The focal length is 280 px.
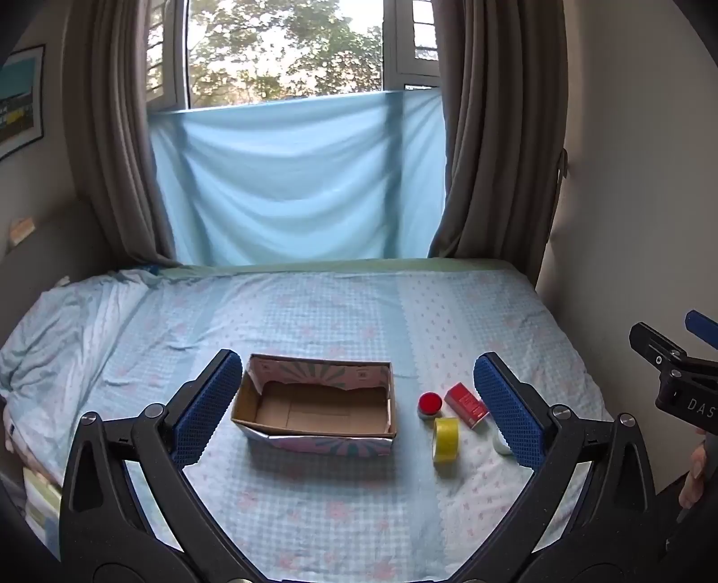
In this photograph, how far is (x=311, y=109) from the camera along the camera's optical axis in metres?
0.906

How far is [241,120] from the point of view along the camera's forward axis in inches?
35.60

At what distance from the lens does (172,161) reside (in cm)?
96.4

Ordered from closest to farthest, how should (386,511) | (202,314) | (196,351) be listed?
(386,511), (196,351), (202,314)

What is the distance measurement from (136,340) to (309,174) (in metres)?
0.909

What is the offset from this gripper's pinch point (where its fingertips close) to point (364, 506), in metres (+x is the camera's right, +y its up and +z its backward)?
(0.009, -0.396, -0.251)

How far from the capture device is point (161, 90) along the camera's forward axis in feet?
2.538

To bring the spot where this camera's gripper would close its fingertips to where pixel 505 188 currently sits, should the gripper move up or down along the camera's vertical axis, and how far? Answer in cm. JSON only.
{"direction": "up", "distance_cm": 35.0}

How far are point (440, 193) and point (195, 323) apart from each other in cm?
106.3

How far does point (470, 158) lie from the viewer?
0.808 meters

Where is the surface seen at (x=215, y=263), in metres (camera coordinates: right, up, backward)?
(-0.729, 0.060, -1.272)

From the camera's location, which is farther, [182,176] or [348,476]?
[182,176]

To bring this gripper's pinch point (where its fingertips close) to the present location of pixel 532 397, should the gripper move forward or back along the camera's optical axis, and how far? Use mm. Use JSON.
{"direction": "back", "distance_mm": 54}

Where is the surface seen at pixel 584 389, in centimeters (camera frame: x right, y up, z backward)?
(60.6, -30.8, -51.1)

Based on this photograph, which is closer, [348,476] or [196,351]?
[348,476]

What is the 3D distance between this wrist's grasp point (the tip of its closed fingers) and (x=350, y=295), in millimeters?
745

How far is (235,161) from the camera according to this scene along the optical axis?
999mm

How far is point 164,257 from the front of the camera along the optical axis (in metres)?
1.041

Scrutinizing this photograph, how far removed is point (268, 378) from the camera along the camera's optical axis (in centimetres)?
60.3

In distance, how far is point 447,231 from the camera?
101.9 cm

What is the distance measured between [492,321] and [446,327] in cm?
15.3

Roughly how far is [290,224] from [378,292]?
542 millimetres

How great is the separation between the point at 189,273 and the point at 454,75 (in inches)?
48.63

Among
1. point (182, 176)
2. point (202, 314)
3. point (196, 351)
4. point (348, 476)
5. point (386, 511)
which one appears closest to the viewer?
point (386, 511)

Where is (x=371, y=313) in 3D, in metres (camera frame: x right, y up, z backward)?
(0.034, -0.114, -0.809)

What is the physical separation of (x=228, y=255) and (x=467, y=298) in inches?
42.59
